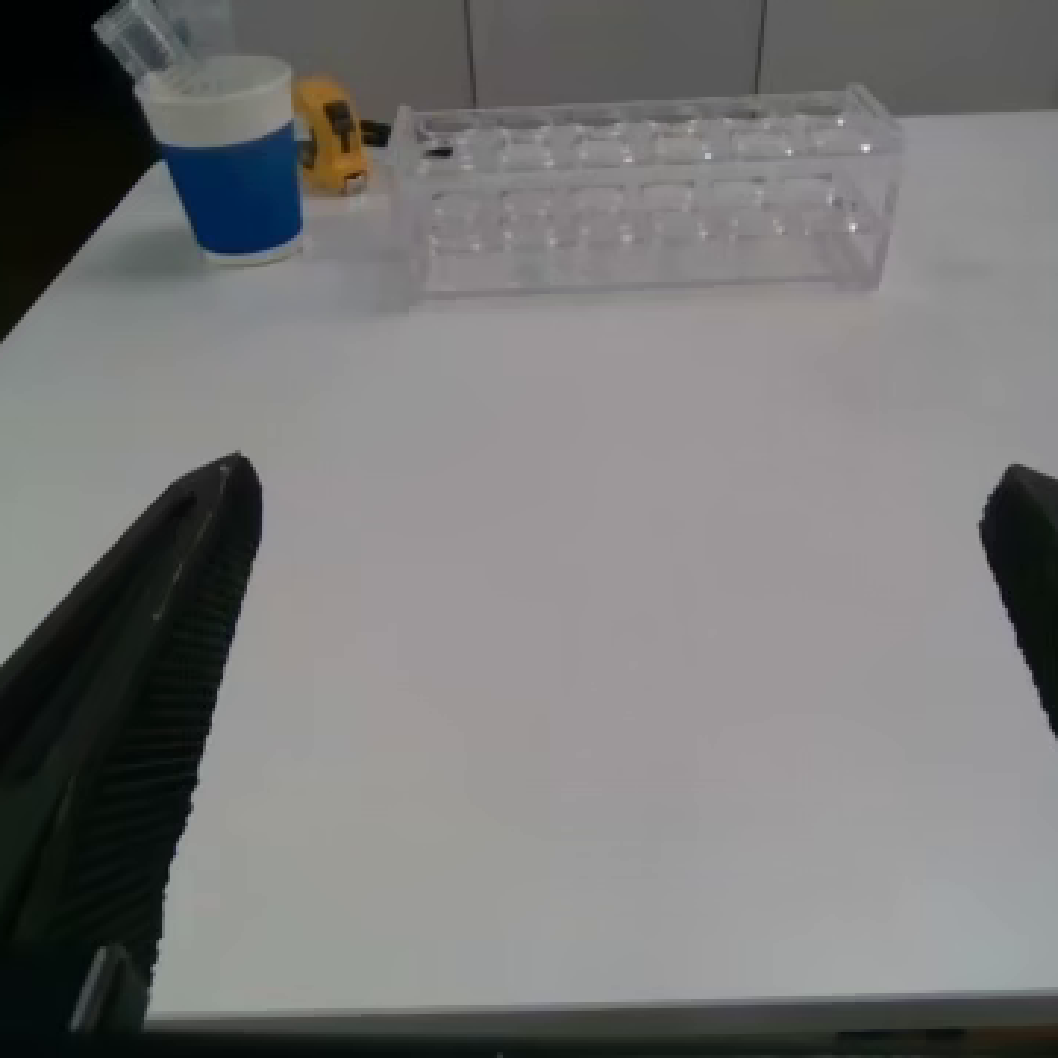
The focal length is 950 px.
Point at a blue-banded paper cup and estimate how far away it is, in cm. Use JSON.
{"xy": [218, 121], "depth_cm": 46.4}
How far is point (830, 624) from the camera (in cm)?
29.6
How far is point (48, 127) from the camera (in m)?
3.016
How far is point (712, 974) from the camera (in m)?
0.216
